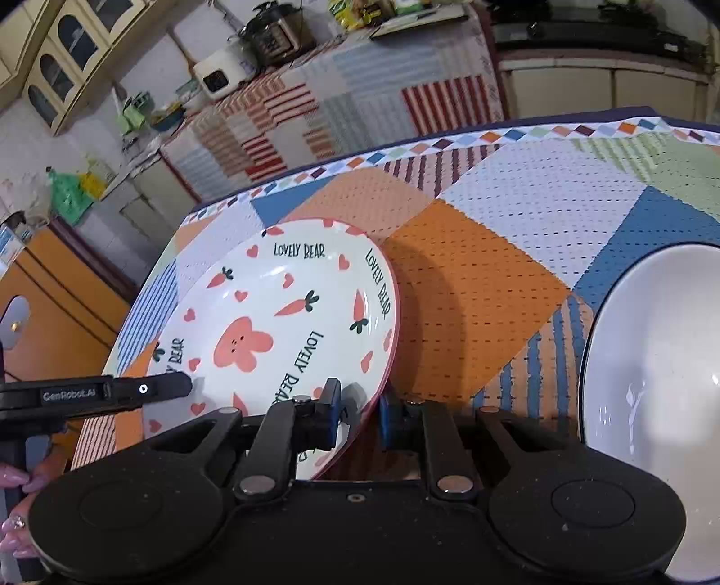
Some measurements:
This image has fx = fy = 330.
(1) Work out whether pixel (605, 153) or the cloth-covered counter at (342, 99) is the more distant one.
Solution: cloth-covered counter at (342, 99)
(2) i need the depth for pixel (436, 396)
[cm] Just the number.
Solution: 15.9
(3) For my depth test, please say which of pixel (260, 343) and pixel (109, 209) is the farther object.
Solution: pixel (109, 209)
